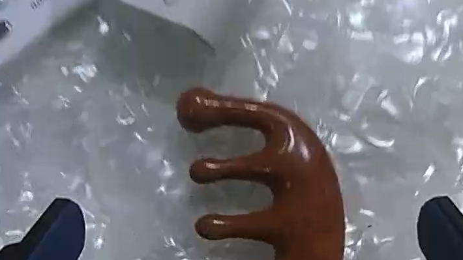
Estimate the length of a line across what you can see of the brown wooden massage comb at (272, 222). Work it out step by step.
Physical size ≈ 5.5 cm
Opposite edges: (194, 225), (345, 221)
Apparent size = √((345 - 194)² + (225 - 221)²) = 151 px
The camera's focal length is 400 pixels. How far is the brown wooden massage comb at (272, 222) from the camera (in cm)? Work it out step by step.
Depth = focal length × physical size / apparent size = 400 × 5.5 / 151 = 14.6 cm
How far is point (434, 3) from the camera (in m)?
0.18
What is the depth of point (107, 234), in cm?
14.9
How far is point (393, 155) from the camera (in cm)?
16.1
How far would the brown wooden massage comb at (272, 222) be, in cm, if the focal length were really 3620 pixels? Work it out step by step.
Depth = focal length × physical size / apparent size = 3620 × 5.5 / 151 = 131.9 cm
